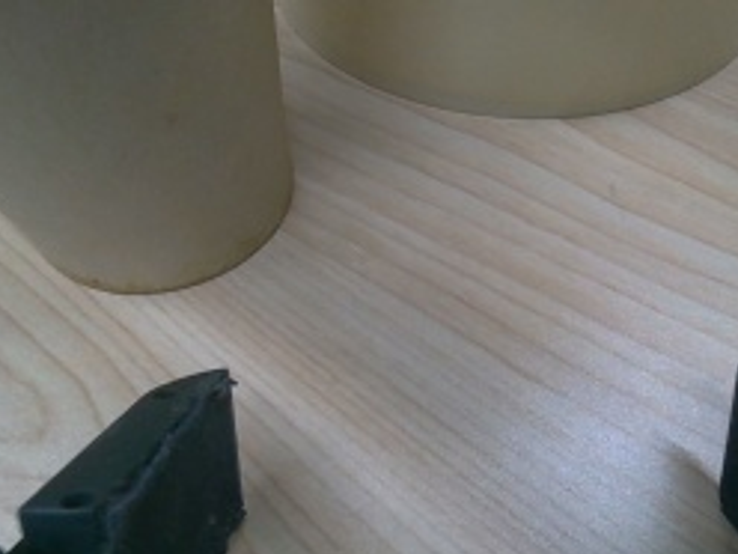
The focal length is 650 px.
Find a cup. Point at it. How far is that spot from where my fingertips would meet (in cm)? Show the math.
Where the fingertips would meet: pixel (478, 394), depth ≈ 11.2 cm
Cup: pixel (510, 58), depth ≈ 13.4 cm
Forward = object depth - fingertip depth = 13.4 - 11.2 = 2.2 cm
Right of the fingertips ≈ 0.8 cm
Down from the fingertips ≈ -6.8 cm
Straight-line distance = sqrt(forward^2 + right^2 + down^2) = sqrt(2.2^2 + 0.8^2 + (-6.8)^2) = 7.2 cm
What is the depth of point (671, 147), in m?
0.141
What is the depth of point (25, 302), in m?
0.121
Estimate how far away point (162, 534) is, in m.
0.063
